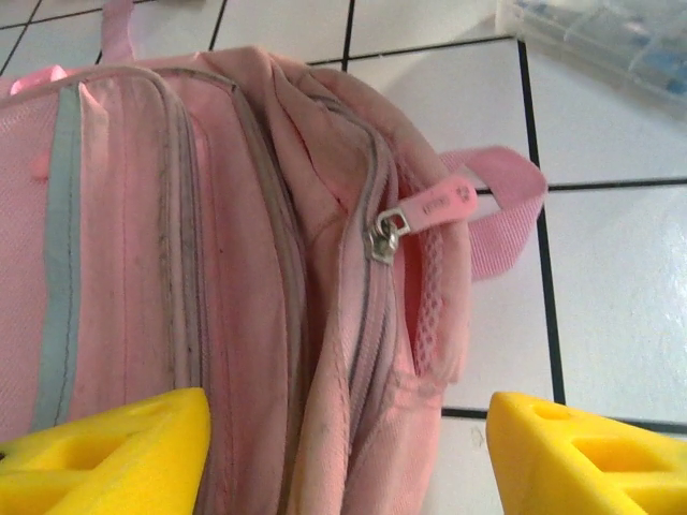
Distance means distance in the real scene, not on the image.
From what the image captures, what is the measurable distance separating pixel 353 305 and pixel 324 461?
0.040 m

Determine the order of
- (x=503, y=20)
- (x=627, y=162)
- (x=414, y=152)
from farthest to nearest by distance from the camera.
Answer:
(x=503, y=20), (x=627, y=162), (x=414, y=152)

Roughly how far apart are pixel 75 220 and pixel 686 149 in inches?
10.16

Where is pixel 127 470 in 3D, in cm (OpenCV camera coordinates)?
(-3.1, 3.1, 6.1)

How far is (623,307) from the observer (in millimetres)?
165

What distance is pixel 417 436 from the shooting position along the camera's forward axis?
0.121 m

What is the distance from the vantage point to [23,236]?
6.73 inches

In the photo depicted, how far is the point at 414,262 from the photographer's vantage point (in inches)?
5.19

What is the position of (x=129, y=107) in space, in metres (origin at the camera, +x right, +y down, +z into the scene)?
(-0.094, -0.067, 0.186)

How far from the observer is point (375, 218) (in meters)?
0.120

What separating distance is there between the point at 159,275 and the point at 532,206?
158mm

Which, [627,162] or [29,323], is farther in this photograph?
[627,162]

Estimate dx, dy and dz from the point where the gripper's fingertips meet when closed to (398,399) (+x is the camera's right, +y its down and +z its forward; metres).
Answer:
(0.014, 0.004, 0.023)

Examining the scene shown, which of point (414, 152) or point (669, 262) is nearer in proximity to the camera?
point (414, 152)

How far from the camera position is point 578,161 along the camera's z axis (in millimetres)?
194

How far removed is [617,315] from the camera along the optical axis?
16.5 centimetres

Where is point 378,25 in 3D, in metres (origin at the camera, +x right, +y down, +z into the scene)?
(0.023, -0.147, 0.264)

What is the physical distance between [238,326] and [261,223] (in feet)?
0.122

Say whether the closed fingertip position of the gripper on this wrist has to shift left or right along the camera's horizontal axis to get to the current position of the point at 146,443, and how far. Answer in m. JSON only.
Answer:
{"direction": "left", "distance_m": 0.033}

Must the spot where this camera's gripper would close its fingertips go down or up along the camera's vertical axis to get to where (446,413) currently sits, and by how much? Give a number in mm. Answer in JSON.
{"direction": "down", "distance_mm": 26}

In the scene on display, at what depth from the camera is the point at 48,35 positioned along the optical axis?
35.7 centimetres

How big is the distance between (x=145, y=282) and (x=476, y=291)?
5.15 inches

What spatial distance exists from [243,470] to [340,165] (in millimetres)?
100

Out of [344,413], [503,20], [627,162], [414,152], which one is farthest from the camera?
[503,20]

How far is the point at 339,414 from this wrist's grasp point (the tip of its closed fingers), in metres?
0.016

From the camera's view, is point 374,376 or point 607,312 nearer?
point 374,376

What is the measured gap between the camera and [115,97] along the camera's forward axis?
19.1 cm
